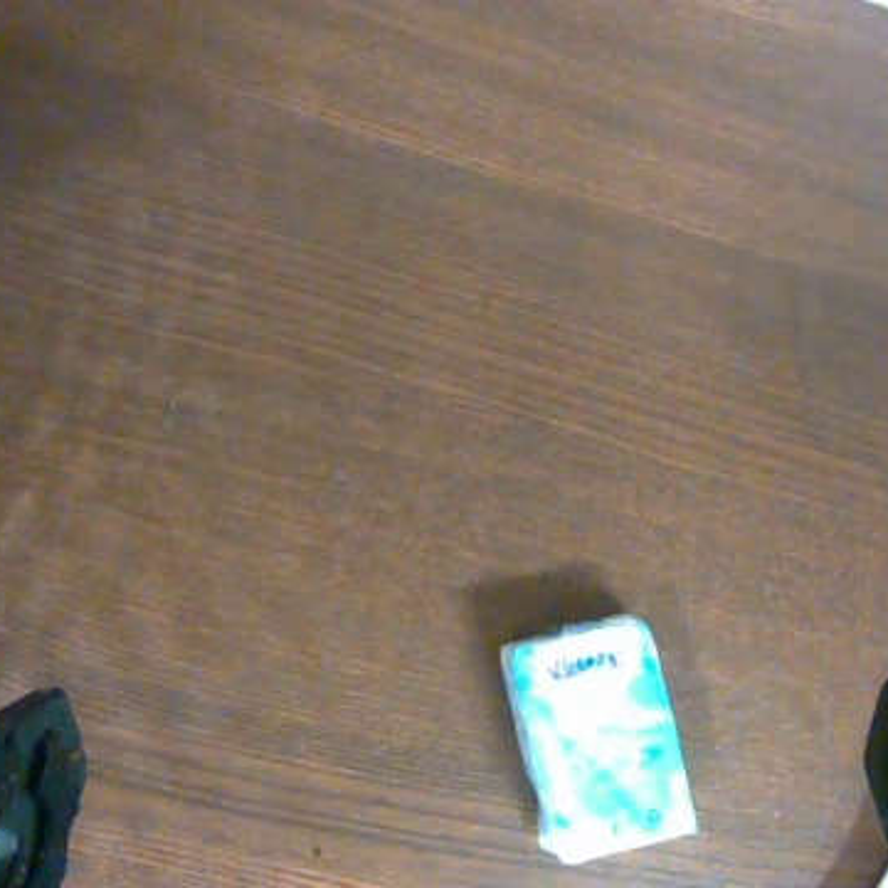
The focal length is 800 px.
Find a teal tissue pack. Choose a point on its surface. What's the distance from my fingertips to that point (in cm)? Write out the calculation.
Where the fingertips would meet: pixel (474, 729), depth: about 9.5 cm
Teal tissue pack: pixel (585, 679), depth: about 28.0 cm
Ahead = object depth - fingertip depth = 28.0 - 9.5 = 18.5 cm
Right of the fingertips: about 3.7 cm
Down from the fingertips: about 4.8 cm
Straight-line distance = sqrt(ahead^2 + right^2 + down^2) = sqrt(18.5^2 + 3.7^2 + 4.8^2) = 19.5 cm
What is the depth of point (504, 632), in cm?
30.7
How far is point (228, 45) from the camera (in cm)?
34.5
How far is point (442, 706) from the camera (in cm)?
29.9
